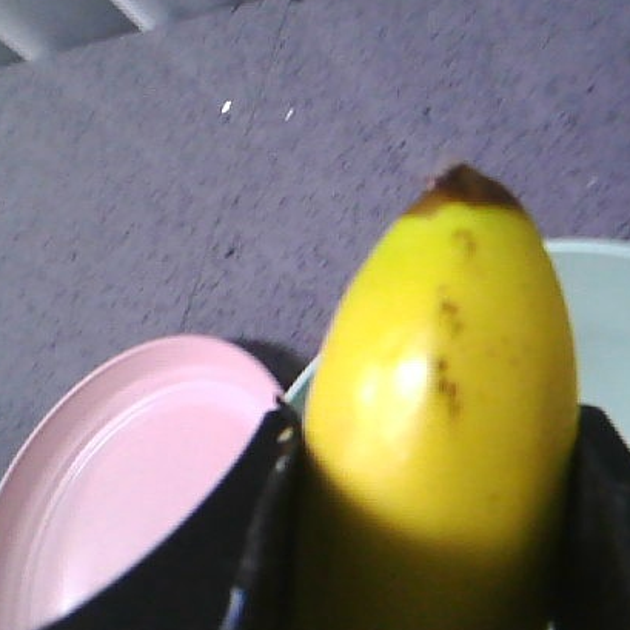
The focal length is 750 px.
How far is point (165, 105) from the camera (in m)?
0.535
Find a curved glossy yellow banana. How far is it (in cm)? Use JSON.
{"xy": [441, 408], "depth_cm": 8.5}
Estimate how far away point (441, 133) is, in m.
0.403
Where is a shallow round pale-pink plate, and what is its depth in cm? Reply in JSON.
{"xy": [140, 441], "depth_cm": 38.6}
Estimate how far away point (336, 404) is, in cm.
9.1
